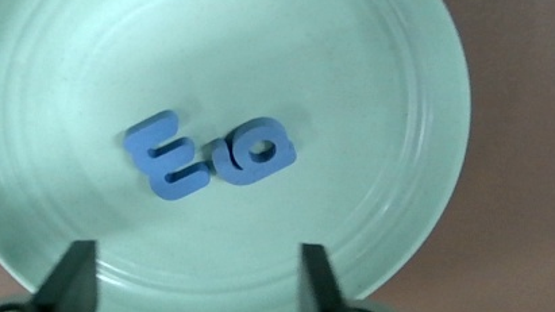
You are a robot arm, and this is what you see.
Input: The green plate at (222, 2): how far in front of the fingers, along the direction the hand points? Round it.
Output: Ignoring sideways offset, the green plate at (222, 2) is ahead of the fingertips along the tool axis by 0.05 meters.
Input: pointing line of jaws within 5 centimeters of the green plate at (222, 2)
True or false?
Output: False
